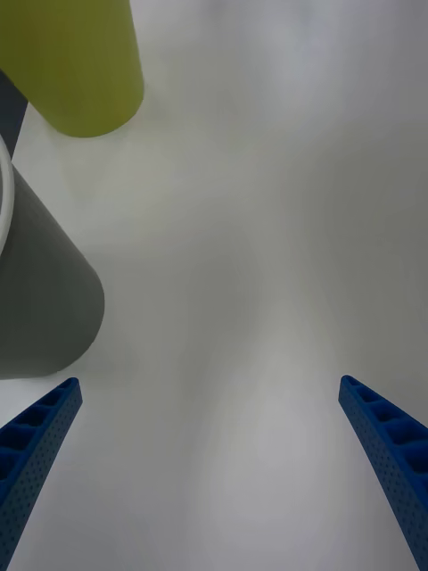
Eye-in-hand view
Which of the spot at (209,25) and the spot at (178,394) is at the front, depth-wise?
Answer: the spot at (178,394)
Which of the spot at (268,448) and the spot at (115,274) is at the front, depth-wise?
Answer: the spot at (268,448)
Can you tell if the spot at (234,448) is more than 34 in away from the camera?
Answer: no
